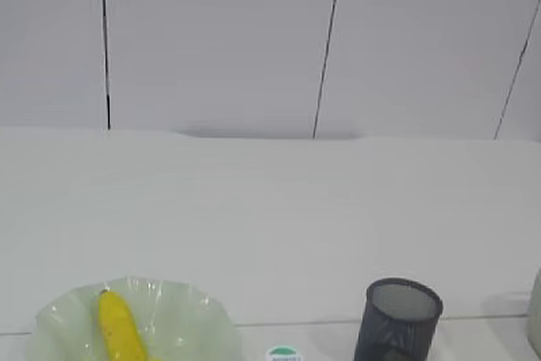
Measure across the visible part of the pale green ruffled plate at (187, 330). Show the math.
True size ≈ 22.0 cm
Edges: (26, 356), (239, 335)
Size in pixels = √((239 − 26)² + (356 − 335)²) = 214 px
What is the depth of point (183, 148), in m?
1.243
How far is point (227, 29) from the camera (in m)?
1.202
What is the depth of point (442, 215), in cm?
112.5
